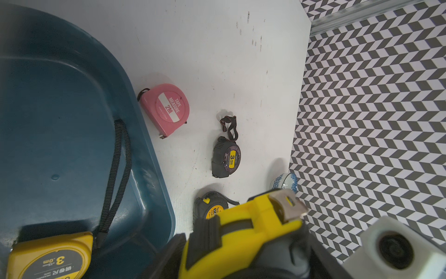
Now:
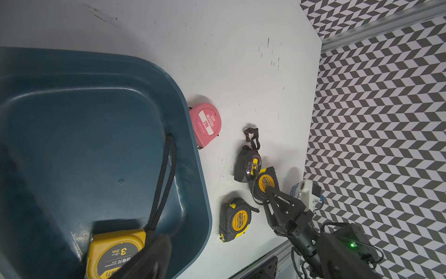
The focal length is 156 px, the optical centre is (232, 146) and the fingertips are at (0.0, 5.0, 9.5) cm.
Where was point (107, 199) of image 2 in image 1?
[37, 200]
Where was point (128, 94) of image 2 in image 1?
[57, 67]
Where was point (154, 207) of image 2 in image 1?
[106, 206]
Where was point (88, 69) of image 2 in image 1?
out of view
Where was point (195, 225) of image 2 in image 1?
[158, 224]
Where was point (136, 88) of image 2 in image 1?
[66, 61]
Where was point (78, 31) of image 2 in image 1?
out of view
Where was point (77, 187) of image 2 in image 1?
out of view
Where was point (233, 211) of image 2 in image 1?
[207, 206]
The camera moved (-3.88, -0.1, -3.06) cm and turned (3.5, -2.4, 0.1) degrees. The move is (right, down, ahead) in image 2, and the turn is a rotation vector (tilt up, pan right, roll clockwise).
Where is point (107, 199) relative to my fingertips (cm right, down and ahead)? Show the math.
Match in image 1: (37, 200)
Lens distortion: small
Without the rotation = (37, 200) rotated by (-3.5, 2.4, -0.1) degrees = (49, 208)
Disparity in x = 49 − 107 = -58 px
Pixels from centre = 49 − 232 = -183 px
Depth = (focal length × move right − pixels from centre × move ahead) ÷ disparity = (156 × (-3.88) − (-183) × (-3.06)) ÷ (-58) = (-605.28 − 559.98) ÷ (-58) = -1165.26 ÷ (-58) = 20.1 cm
Right of the camera ≈ -16.2 cm
Down from the camera ≈ 6.4 cm
Offset = (right, down, depth) − fingertips = (-16.2, 6.4, 20.1) − (0.0, 5.0, 9.5) = (-16.2, 1.4, 10.6) cm
Is that point where the fingertips would close? no
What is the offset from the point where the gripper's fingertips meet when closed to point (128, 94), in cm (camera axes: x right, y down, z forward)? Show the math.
Match in image 1: (57, 67)
Lens distortion: small
Without the rotation = (57, 67) rotated by (-3.5, 2.4, -0.1) degrees = (75, 82)
Disparity in x = 75 − 128 = -53 px
Pixels from centre = 75 − 232 = -157 px
Depth = (focal length × move right − pixels from centre × move ahead) ÷ disparity = (156 × (-3.88) − (-157) × (-3.06)) ÷ (-53) = (-605.28 − 480.42) ÷ (-53) = -1085.7 ÷ (-53) = 20.5 cm
Right of the camera ≈ -13.7 cm
Down from the camera ≈ -6.5 cm
Offset = (right, down, depth) − fingertips = (-13.7, -6.5, 20.5) − (0.0, 5.0, 9.5) = (-13.7, -11.5, 11.0) cm
Is that point where the fingertips would close? no
